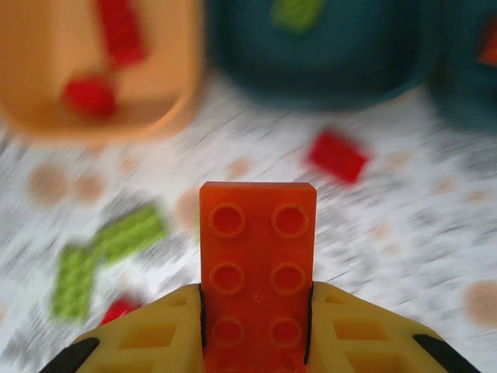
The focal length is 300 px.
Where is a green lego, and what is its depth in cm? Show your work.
Position in the image: (140, 229)
Edge pixels: (120, 220), (136, 252)
Span in the image = √((136 - 120)² + (252 - 220)²) = 36 px
Actual span ≈ 3.1 cm
Distance = focal length × actual span / span in the image = 300 × 3.1 / 36 = 25.8 cm
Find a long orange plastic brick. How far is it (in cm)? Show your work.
Position in the image: (258, 225)
Edge pixels: (202, 277), (311, 277)
Span in the image = 311 - 202 = 109 px
Actual span ≈ 2.9 cm
Distance = focal length × actual span / span in the image = 300 × 2.9 / 109 = 8.0 cm
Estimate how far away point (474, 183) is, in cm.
26.1
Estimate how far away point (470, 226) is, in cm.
25.9
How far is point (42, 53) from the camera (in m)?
0.27
